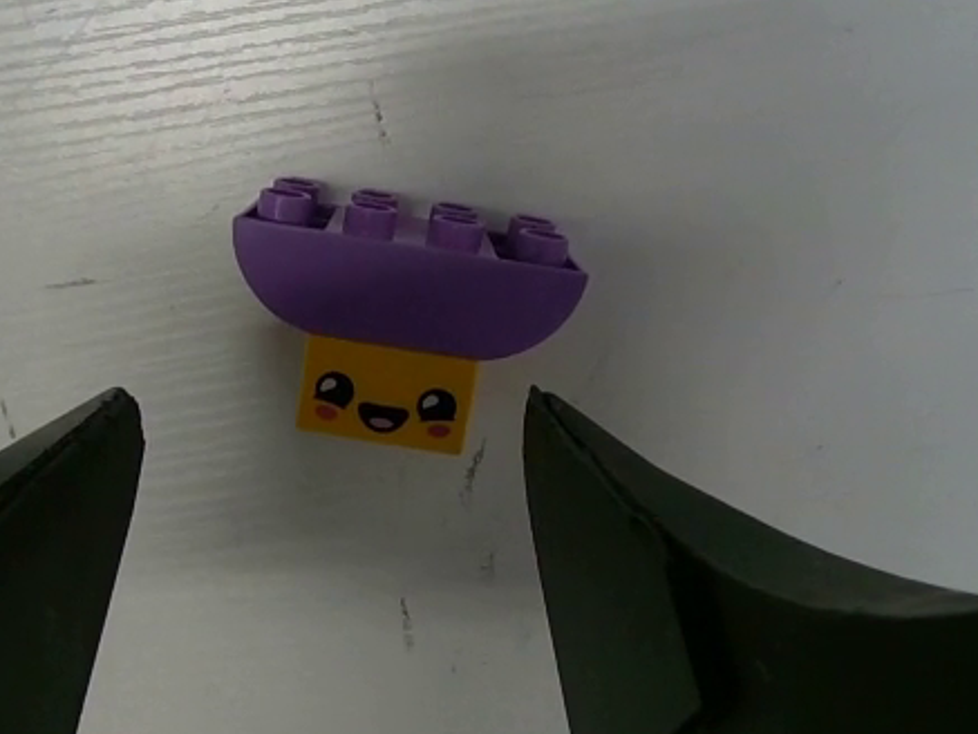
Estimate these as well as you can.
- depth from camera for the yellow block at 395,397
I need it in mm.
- Around 168 millimetres.
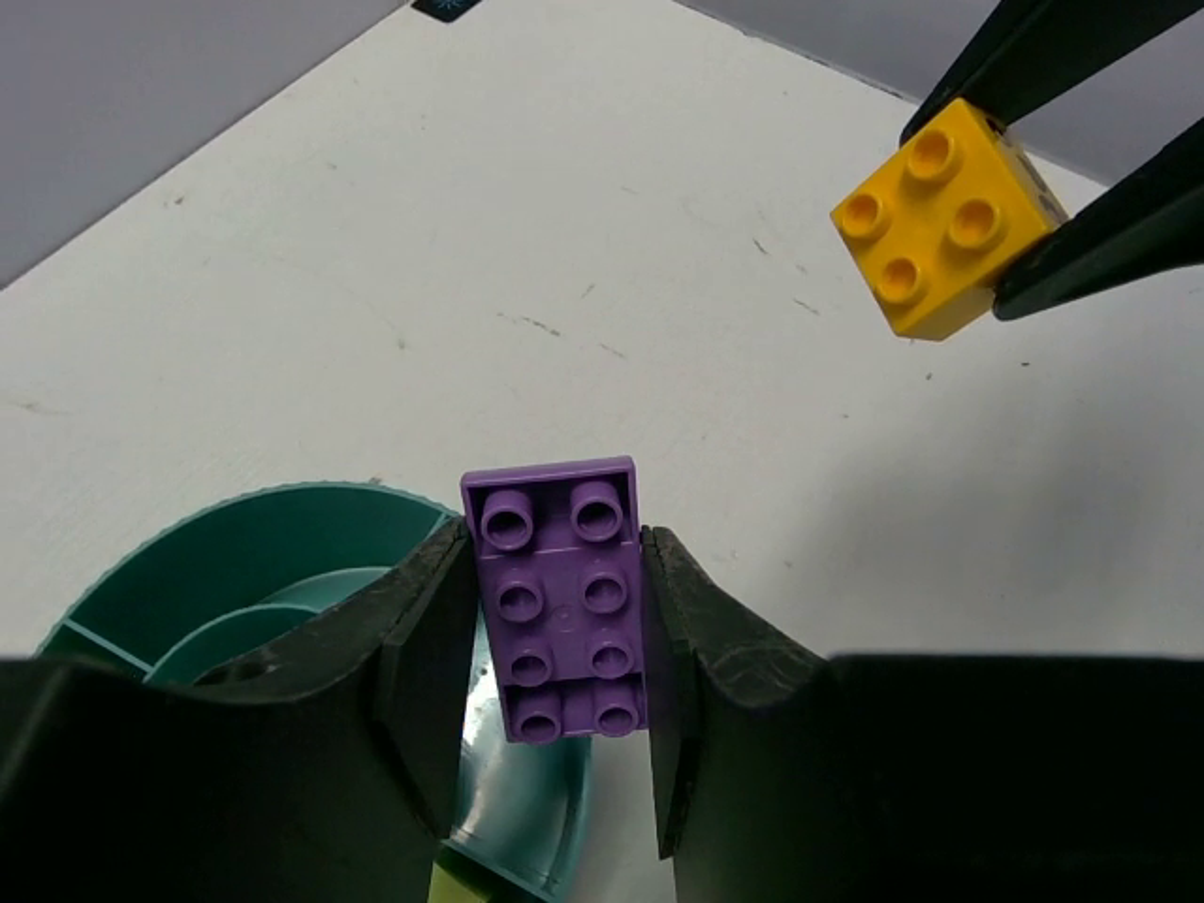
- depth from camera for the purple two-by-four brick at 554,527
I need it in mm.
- Around 138 millimetres.
